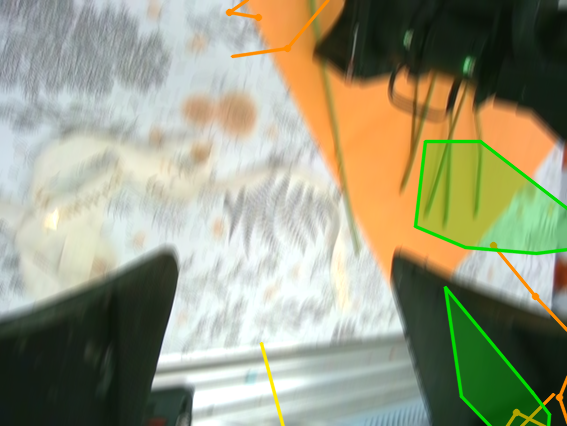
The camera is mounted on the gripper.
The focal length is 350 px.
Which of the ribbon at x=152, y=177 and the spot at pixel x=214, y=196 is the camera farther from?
The spot at pixel x=214, y=196, it's more distant.
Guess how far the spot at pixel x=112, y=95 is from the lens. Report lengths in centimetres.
31.0 centimeters from the camera.
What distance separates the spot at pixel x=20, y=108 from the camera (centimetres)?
About 27.8 centimeters.
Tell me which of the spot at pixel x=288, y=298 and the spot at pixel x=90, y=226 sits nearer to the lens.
That's the spot at pixel x=90, y=226.
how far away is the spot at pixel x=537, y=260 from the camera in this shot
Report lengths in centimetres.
It's 68.8 centimeters away.
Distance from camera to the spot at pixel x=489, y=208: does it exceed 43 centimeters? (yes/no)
Yes
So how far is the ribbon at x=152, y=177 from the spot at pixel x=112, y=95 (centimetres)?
Approximately 8.7 centimeters.
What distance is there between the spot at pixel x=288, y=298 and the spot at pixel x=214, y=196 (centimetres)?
Close to 14.7 centimeters.
